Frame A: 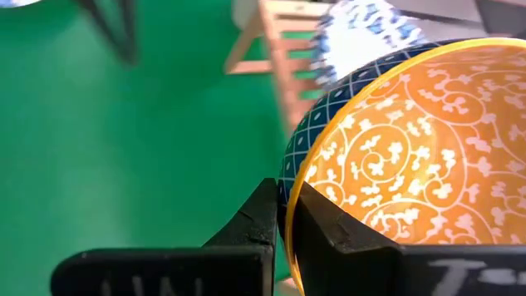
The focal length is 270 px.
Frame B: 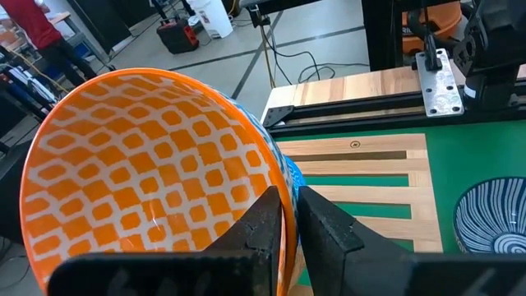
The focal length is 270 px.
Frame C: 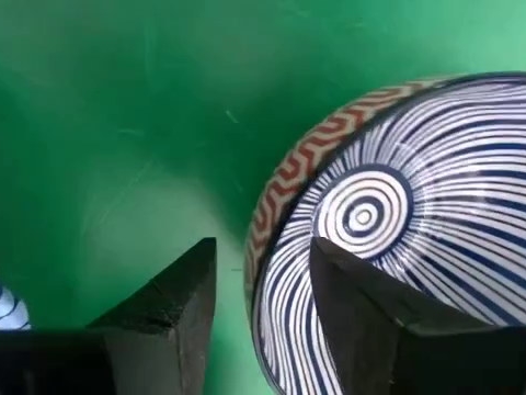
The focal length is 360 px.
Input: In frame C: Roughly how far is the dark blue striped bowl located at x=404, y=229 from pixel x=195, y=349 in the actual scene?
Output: About 0.088 m.
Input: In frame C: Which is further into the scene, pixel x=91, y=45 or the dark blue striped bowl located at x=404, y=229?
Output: The dark blue striped bowl located at x=404, y=229.
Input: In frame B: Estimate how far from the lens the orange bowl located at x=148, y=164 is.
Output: About 0.167 m.
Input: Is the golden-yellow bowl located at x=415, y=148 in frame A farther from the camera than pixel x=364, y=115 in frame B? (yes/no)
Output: No.
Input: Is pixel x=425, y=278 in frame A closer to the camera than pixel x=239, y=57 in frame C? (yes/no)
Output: Yes.
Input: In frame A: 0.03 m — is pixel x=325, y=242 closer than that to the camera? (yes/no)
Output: No.
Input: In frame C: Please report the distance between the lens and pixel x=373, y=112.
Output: About 0.083 m.
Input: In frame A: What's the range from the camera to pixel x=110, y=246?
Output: About 0.352 m.
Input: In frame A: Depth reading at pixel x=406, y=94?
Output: About 0.119 m.
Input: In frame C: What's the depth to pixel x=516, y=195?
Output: About 0.116 m.
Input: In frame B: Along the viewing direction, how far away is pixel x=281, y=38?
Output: About 2.982 m.
